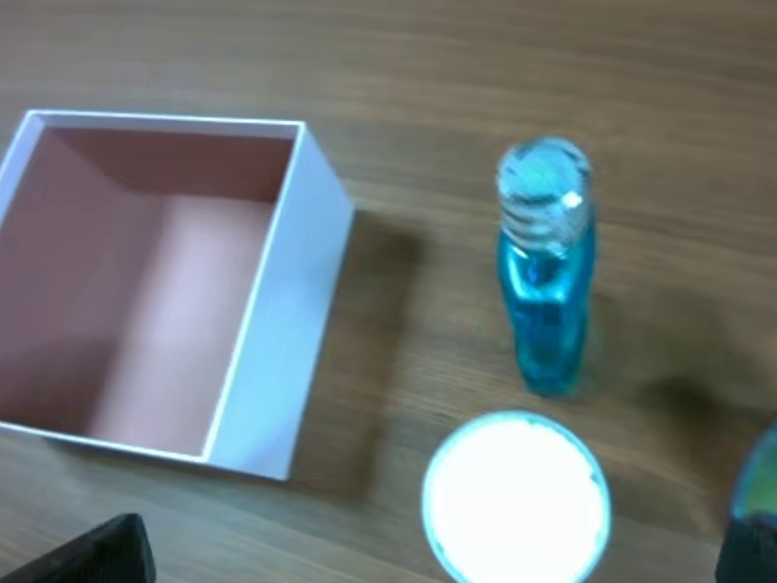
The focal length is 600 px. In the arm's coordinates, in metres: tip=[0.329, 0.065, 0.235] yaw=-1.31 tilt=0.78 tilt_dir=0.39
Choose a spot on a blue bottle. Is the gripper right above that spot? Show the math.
Blue bottle: pixel (543, 171)
Going straight down, the gripper lands at: (502, 544)
Error right in the image ≈ 0.022 m
Error up in the image ≈ 0.119 m
Image right, in the arm's axes = (cos(yaw), sin(yaw)) = (cos(-1.31), sin(-1.31)) = (0.258, -0.966)
Image up, in the arm's axes = (-sin(yaw), cos(yaw)) = (0.966, 0.258)
Move = error right × image right + error up × image up = 0.022 × (0.258, -0.966) + 0.119 × (0.966, 0.258) = (0.121, 0.009) m
Target = tip + move = (0.329, 0.065) + (0.121, 0.009) = (0.450, 0.074) m
Length of the move = √(0.121² + 0.009²) = 0.121 m
Lined up (within 0.02 m)? 0.121 ≥ 0.02, so no
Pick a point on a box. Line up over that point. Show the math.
Box: pixel (123, 330)
Going straight down, the gripper lands at: (502, 544)
Error right in the image ≈ -0.265 m
Error up in the image ≈ 0.137 m
Image right, in the arm's axes = (cos(yaw), sin(yaw)) = (cos(-1.31), sin(-1.31)) = (0.258, -0.966)
Image up, in the arm's axes = (-sin(yaw), cos(yaw)) = (0.966, 0.258)
Move = error right × image right + error up × image up = -0.265 × (0.258, -0.966) + 0.137 × (0.966, 0.258) = (0.064, 0.291) m
Target = tip + move = (0.329, 0.065) + (0.064, 0.291) = (0.393, 0.356) m
Length of the move = √(0.064² + 0.291²) = 0.298 m
Lined up before moving (within 0.02 m)? 0.298 ≥ 0.02, so no
